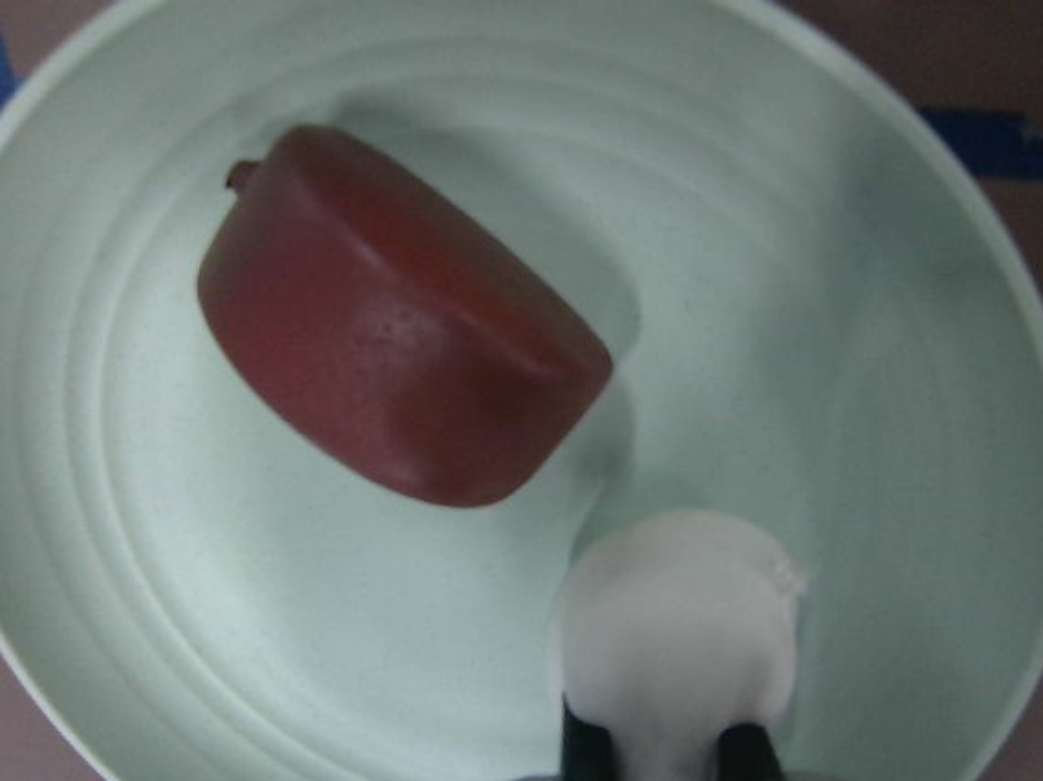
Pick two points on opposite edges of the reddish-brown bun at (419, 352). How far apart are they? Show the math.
Physical span ≈ 5.8 cm
Endpoints: (235, 205), (548, 455)
Span in pixels = sqrt((548 - 235)^2 + (455 - 205)^2) = 401 px
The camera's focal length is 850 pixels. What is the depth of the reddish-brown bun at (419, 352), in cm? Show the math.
Depth = focal length * physical span / span in pixels = 850 * 5.8 / 401 = 12.3 cm
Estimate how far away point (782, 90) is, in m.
0.115
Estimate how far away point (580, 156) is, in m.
0.137
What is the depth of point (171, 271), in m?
0.151
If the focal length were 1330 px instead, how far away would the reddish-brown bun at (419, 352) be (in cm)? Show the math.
Depth = focal length * physical span / span in pixels = 1330 * 5.8 / 401 = 19.2 cm
